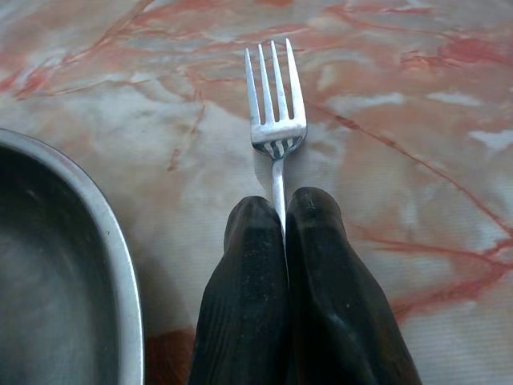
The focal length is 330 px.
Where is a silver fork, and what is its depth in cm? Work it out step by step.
Position in the image: (275, 138)
Edge pixels: (251, 139), (306, 134)
Size in the image = sqrt((306 - 251)^2 + (139 - 134)^2) = 55 px
Physical size: about 2.4 cm
Depth = focal length * physical size / size in the image = 330 * 2.4 / 55 = 14.4 cm
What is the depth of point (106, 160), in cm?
14.9
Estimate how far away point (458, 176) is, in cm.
13.0
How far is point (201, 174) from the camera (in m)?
0.139
